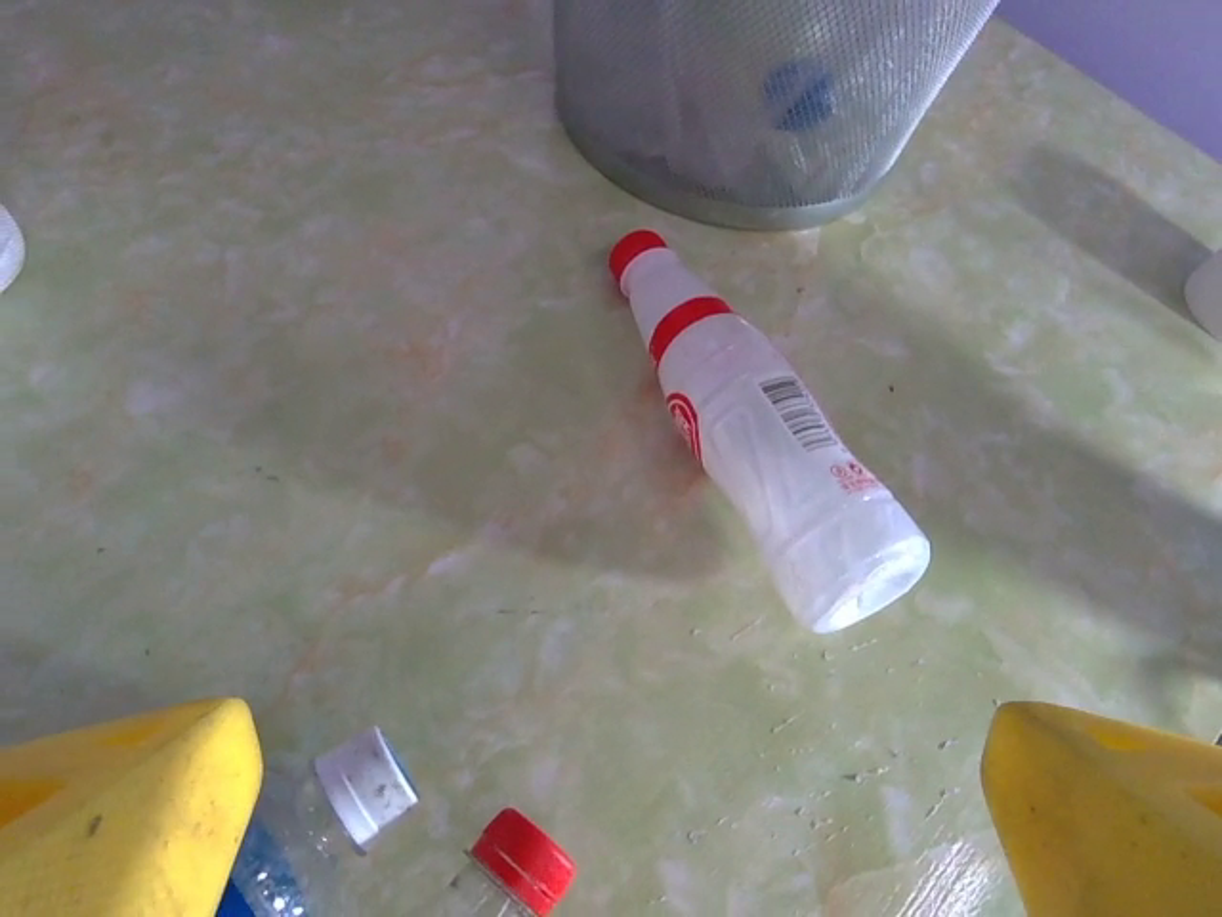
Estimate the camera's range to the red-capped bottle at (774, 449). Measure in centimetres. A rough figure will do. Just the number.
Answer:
29
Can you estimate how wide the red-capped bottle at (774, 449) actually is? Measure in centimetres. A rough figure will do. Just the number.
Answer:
5
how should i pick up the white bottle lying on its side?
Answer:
grip it gently around the middle so the thin plastic doesn't get crushed.
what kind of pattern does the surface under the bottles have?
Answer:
a mottled, marble-like green pattern
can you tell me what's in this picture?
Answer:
a white plastic bottle with a red cap lies on a greenish marbled surface near a mesh bin, with two more bottle tops and yellow gripper tips at the bottom.
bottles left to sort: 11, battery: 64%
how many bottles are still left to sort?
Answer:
11 bottles
